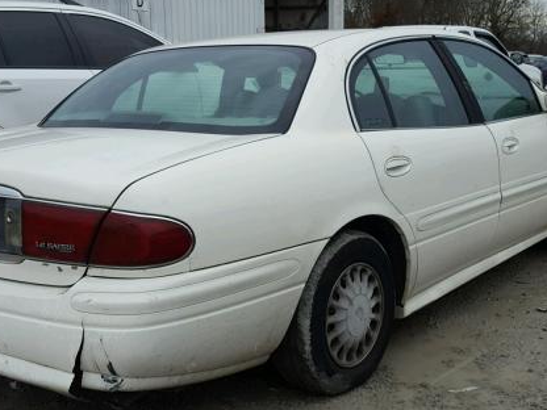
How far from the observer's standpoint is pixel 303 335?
2899 millimetres

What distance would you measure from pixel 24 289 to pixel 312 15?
816 inches

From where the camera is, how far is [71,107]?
3.74 meters

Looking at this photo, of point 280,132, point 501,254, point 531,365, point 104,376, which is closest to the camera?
point 104,376

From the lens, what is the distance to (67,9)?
616 centimetres

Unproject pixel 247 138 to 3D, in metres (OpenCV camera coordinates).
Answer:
(-0.10, -0.25, 2.87)

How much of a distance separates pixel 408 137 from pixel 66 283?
167 cm

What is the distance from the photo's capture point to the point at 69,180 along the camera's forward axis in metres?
2.46

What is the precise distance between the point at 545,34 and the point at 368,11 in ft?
98.6

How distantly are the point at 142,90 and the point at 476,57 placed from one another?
1.91 meters

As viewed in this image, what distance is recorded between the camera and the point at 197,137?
2.94 metres

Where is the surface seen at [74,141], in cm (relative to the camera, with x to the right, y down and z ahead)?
(-77, -25, 297)

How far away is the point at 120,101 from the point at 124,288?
1400 mm

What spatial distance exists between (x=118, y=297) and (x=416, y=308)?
1.60 meters

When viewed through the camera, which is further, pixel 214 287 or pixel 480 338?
pixel 480 338

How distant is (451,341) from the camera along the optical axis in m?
3.83

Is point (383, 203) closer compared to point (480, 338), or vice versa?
point (383, 203)

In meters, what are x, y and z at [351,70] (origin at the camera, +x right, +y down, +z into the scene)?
(0.33, -0.58, 3.34)

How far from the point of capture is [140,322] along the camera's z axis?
7.69 feet

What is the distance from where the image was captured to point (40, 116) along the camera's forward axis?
5.69 meters

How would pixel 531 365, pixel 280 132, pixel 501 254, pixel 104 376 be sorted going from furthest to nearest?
pixel 501 254, pixel 531 365, pixel 280 132, pixel 104 376

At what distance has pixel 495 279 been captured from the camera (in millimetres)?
4795
